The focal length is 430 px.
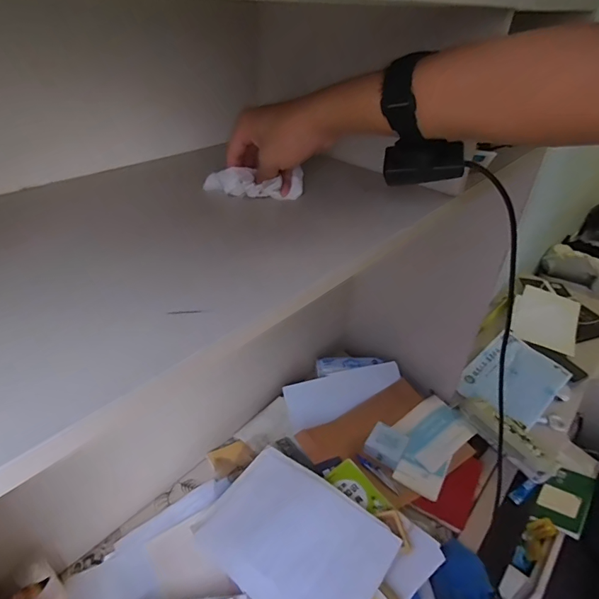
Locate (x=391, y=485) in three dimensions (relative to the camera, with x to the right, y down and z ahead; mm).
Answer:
(187, 376, 861)

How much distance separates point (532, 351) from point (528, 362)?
0.049 metres

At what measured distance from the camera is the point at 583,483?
1.351 meters

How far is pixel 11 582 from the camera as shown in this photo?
0.603m

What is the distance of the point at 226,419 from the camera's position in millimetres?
949

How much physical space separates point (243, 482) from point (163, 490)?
186 mm

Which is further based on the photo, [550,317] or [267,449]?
[550,317]

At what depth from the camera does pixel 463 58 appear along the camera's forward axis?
11.55 inches

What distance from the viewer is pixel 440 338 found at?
1313 mm

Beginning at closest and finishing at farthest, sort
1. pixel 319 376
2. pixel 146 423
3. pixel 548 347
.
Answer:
1. pixel 146 423
2. pixel 319 376
3. pixel 548 347

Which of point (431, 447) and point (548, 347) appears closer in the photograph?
point (431, 447)

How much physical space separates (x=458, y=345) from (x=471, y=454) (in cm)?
46.7

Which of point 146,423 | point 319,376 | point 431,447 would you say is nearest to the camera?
point 146,423

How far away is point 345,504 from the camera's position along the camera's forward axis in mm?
727

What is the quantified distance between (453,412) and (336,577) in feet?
1.600

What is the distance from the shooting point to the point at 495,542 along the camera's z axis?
130.7 cm

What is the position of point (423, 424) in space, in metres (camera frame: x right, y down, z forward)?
(0.285, 0.288, 0.983)

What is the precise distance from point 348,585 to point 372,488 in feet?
0.598

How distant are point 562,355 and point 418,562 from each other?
781mm

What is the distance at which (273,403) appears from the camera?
1.005 metres

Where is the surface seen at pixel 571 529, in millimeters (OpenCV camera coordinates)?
(805, 679, 1259)

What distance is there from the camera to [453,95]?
299mm

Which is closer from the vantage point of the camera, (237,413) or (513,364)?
(237,413)
